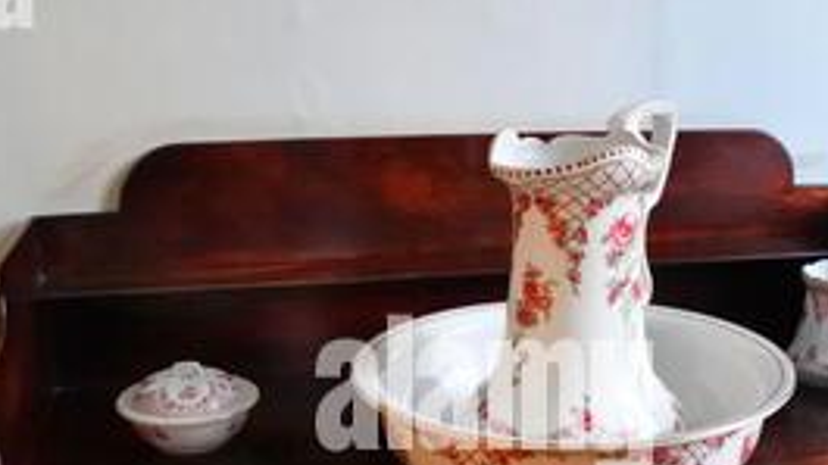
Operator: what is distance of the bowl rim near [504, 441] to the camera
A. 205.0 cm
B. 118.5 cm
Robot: B
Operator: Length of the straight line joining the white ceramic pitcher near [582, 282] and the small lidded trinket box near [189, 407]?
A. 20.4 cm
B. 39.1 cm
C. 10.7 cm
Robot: B
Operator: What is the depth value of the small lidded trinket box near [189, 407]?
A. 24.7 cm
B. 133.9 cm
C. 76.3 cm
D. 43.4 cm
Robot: B
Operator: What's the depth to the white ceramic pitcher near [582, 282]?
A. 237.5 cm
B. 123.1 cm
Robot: B
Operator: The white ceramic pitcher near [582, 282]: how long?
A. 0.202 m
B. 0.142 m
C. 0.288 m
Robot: C
